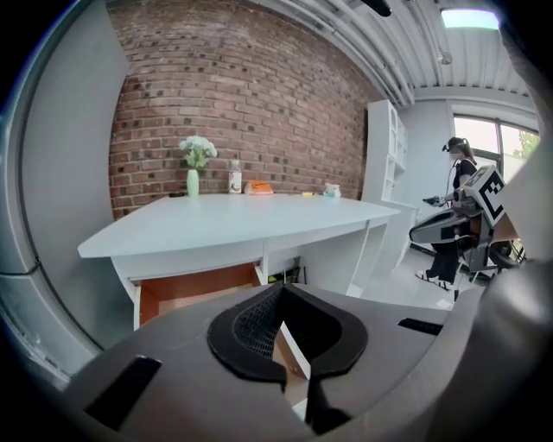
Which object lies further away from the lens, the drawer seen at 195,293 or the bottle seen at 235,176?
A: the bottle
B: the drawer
A
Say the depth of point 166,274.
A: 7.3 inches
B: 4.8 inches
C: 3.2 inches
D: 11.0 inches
A
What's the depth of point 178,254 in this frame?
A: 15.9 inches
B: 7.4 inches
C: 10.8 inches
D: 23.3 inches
B
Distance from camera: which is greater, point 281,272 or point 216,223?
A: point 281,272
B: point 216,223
A
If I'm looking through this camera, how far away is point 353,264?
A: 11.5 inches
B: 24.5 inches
B
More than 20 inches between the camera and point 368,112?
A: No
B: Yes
B
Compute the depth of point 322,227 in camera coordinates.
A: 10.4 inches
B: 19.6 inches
A
